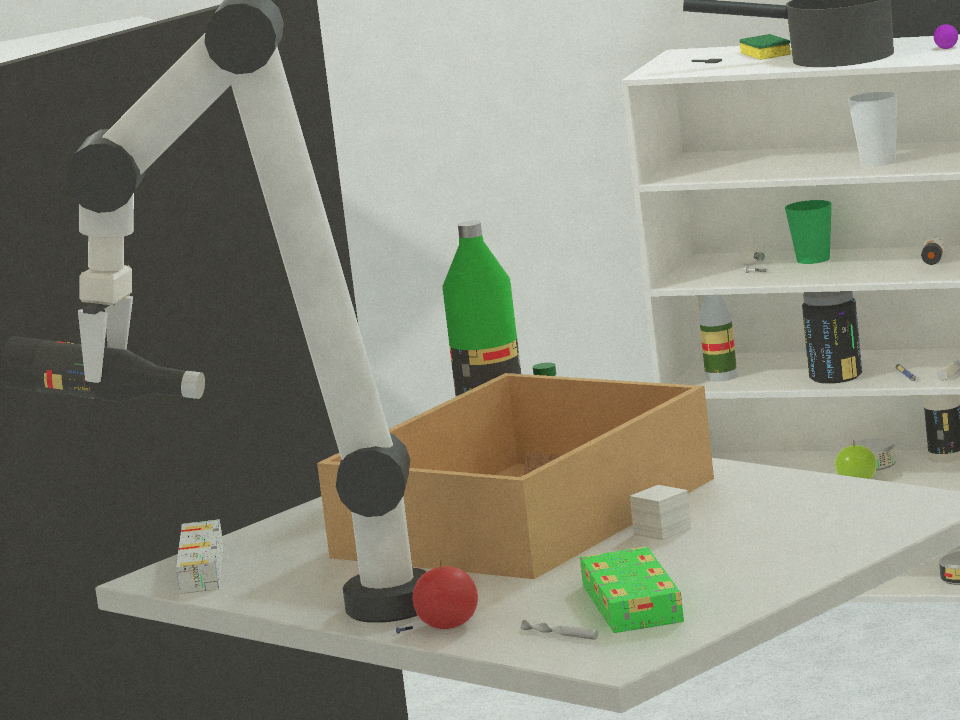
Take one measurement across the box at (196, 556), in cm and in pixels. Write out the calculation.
True size ≈ 5.6 cm
Opposite edges: (177, 556), (221, 556)
Apparent size = 221 − 177 = 44 px
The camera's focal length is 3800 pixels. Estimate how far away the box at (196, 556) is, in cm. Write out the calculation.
Distance from the camera = focal length × true size ÷ apparent size = 3800 × 5.6 ÷ 44 = 483.6 cm
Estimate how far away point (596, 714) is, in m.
5.94
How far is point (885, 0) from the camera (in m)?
6.12
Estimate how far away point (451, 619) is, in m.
4.24
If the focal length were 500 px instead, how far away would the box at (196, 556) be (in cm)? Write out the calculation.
Distance from the camera = focal length × true size ÷ apparent size = 500 × 5.6 ÷ 44 = 63.6 cm
